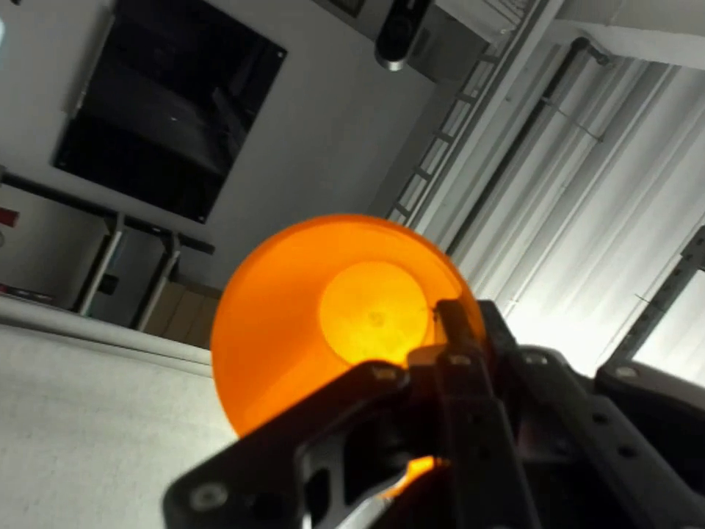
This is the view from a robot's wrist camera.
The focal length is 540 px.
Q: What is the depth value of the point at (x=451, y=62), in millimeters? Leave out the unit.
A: 3343
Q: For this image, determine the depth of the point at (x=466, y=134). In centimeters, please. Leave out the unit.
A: 243.7
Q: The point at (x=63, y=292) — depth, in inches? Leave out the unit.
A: 151.6
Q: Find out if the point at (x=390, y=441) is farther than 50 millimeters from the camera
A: Yes.
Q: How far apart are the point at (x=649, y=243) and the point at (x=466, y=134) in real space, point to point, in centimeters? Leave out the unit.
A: 92.4
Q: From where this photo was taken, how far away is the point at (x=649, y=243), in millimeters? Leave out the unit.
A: 2300
